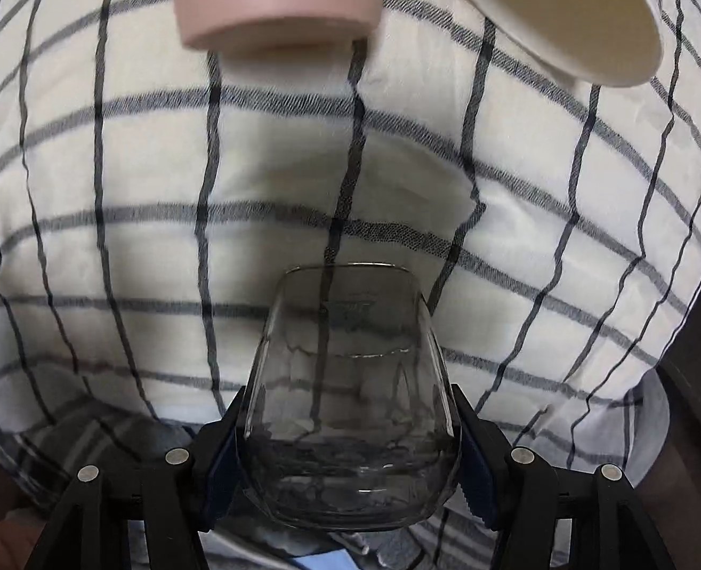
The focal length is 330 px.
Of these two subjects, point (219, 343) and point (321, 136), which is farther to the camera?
point (219, 343)

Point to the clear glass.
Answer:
(349,409)

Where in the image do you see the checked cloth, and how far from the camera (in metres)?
(289, 164), 0.122 metres

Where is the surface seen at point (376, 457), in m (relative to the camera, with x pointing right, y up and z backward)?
(0.007, -0.046, -0.080)

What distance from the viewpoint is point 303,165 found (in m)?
0.122

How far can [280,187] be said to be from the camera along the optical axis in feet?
0.416

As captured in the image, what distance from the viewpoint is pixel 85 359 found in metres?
0.172

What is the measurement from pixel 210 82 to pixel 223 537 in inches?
14.90

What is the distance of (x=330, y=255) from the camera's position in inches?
5.60

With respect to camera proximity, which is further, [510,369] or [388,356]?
[510,369]

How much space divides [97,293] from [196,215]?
0.284 ft

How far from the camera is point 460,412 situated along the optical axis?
0.095 m

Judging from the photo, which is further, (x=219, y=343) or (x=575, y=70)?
(x=219, y=343)

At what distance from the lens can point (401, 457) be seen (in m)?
0.080

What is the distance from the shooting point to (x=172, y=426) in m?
0.208

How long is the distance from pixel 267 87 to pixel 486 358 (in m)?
0.175

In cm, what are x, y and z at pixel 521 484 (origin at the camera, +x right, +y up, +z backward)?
(4.2, -4.8, -6.1)

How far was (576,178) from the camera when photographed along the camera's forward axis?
0.123 metres

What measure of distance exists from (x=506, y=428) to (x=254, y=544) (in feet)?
0.883
